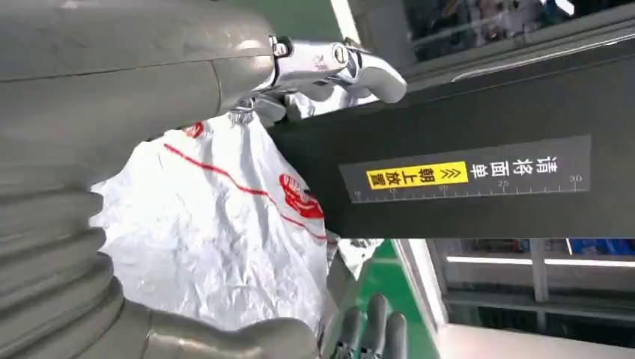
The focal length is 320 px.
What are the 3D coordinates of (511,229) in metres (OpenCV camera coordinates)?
(0.169, 0.043, 0.284)

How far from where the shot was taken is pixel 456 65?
8.158 feet

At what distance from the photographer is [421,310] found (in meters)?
1.146

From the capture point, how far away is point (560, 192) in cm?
24.8

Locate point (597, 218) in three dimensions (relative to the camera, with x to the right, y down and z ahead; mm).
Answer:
(214, 29, 246)

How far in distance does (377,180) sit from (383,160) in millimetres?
25

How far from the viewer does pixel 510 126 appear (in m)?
0.238

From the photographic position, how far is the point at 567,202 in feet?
0.816

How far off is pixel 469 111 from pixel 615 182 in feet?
0.372

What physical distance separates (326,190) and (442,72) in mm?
2545

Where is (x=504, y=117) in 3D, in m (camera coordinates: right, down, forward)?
(0.135, -0.047, 0.236)

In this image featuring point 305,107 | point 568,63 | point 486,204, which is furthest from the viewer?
point 305,107

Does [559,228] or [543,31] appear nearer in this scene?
[559,228]

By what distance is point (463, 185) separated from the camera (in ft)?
0.919

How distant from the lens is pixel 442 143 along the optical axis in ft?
0.880

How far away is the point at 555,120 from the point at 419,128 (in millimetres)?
94

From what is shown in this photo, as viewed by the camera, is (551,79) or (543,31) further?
(543,31)

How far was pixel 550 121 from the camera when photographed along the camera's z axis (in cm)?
22.4

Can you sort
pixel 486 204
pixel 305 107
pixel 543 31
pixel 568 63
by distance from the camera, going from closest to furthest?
1. pixel 568 63
2. pixel 486 204
3. pixel 305 107
4. pixel 543 31

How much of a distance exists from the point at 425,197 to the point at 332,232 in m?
0.126

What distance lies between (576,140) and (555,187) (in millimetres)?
41

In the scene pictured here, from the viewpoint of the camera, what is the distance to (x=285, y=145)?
13.63 inches

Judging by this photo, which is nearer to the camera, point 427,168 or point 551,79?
point 551,79
